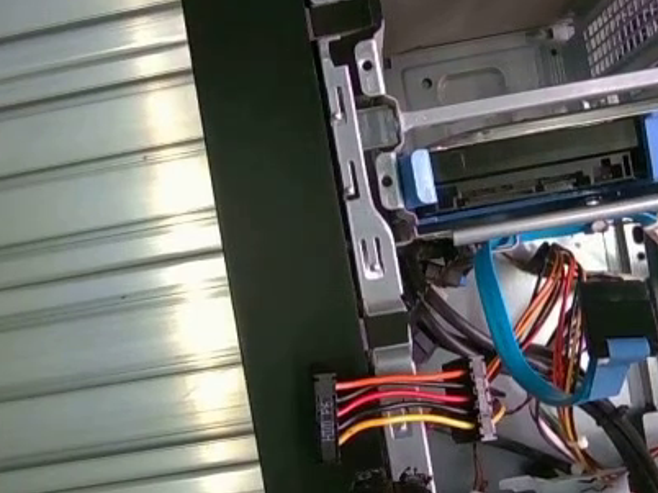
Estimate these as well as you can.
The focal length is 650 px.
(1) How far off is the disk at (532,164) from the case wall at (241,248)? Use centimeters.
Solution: 9.3
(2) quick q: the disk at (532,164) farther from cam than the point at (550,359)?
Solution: no
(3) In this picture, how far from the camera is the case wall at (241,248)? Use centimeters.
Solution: 18.5
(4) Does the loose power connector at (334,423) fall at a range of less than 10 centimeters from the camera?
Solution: no
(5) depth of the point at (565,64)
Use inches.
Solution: 13.6
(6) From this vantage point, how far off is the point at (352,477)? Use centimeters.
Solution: 18.3
